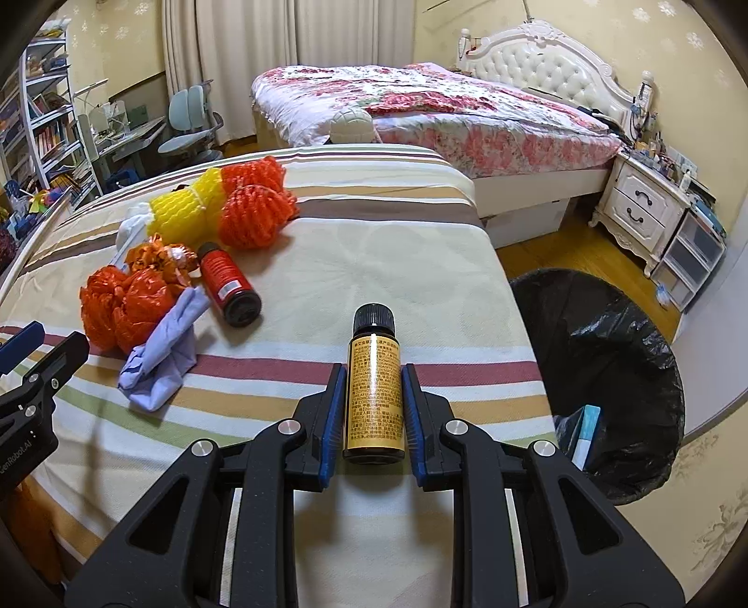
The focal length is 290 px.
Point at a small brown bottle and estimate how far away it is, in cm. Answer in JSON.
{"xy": [374, 398], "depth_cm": 10.0}
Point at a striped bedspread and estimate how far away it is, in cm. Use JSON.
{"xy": [374, 253], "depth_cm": 19.0}
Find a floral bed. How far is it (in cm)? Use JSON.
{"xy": [444, 108], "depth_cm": 61.8}
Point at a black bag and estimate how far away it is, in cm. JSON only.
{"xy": [608, 356], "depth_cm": 27.1}
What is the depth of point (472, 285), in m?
0.174
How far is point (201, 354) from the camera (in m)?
0.134
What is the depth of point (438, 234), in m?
0.207
